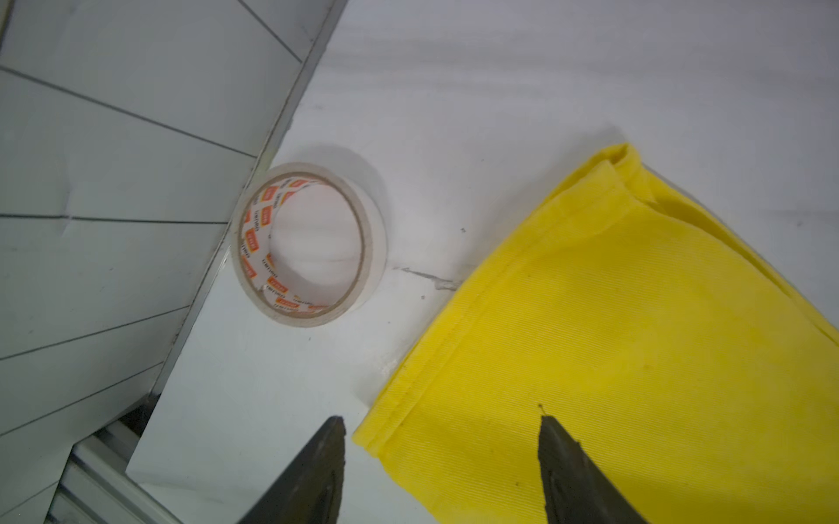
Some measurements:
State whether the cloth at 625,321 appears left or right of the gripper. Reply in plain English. In this image, the cloth at 625,321 sits on the gripper's right.
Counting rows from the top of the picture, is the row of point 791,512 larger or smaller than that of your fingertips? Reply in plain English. The row number is larger for point 791,512.
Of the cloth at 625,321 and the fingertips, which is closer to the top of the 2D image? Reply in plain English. The cloth at 625,321 is nearer the top of the 2D image than the fingertips.
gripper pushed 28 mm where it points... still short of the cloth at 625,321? Yes.
